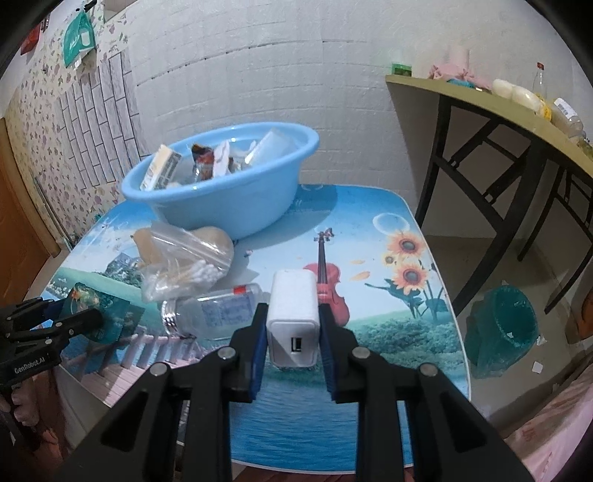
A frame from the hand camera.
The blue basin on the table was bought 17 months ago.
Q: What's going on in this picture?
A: A black gripper holds a white USB charger over a table printed with a colourful scene, where a blue basin of odds and ends, a clear bottle and a plastic bag are sitting.
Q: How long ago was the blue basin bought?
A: The blue basin was bought 17 months ago.
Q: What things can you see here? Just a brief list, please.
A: Gripper, white charger, blue basin, clear bottle, plastic bag, tables, teal bin
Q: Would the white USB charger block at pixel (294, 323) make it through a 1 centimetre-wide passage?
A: no
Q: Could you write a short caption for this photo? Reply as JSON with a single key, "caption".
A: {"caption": "A gripper holding a white USB charger above a colourful table"}
